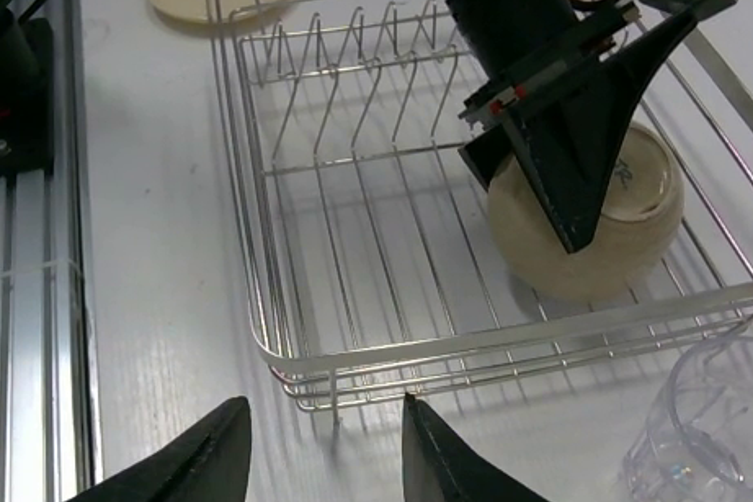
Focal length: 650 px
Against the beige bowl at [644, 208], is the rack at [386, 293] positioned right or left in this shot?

Left

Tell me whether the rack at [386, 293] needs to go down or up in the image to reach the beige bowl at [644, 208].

Up

